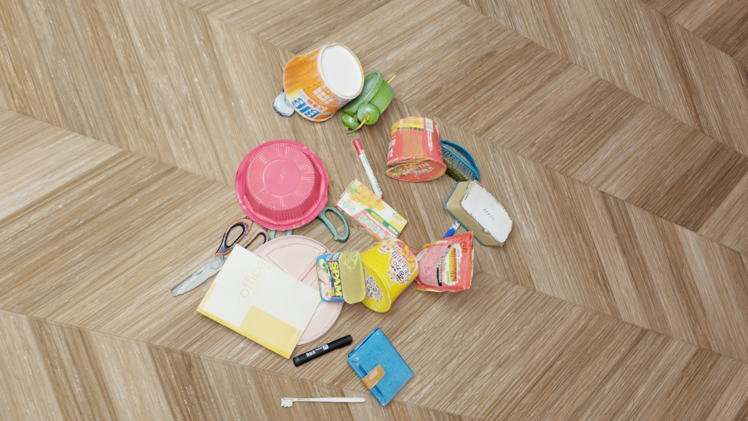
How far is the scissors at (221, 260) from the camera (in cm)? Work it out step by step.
Opposite edges: (171, 291), (265, 229)
Real size parallel to the image plane ≈ 22.2 cm
Size in the image = √((265 − 171)² + (291 − 229)²) = 113 px
Focal length ≈ 540 px
Distance from the camera = focal length × real size ÷ size in the image = 540 × 22.2 ÷ 113 = 106.1 cm
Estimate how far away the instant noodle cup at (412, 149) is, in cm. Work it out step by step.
Opposite edges: (415, 116), (415, 182)
Real size parallel to the image plane ≈ 14.7 cm
Size in the image = 182 − 116 = 66 px
Distance from the camera = focal length × real size ÷ size in the image = 540 × 14.7 ÷ 66 = 120.3 cm
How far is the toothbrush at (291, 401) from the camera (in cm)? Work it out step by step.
Opposite edges: (280, 402), (365, 401)
Real size parallel to the image plane ≈ 17.3 cm
Size in the image = √((365 − 280)² + (402 − 401)²) = 85 px
Distance from the camera = focal length × real size ÷ size in the image = 540 × 17.3 ÷ 85 = 109.9 cm
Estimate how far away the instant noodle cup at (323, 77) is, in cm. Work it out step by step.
Opposite edges: (286, 98), (362, 68)
Real size parallel to the image plane ≈ 17.2 cm
Size in the image = √((362 − 286)² + (98 − 68)²) = 82 px
Distance from the camera = focal length × real size ÷ size in the image = 540 × 17.2 ÷ 82 = 113.3 cm
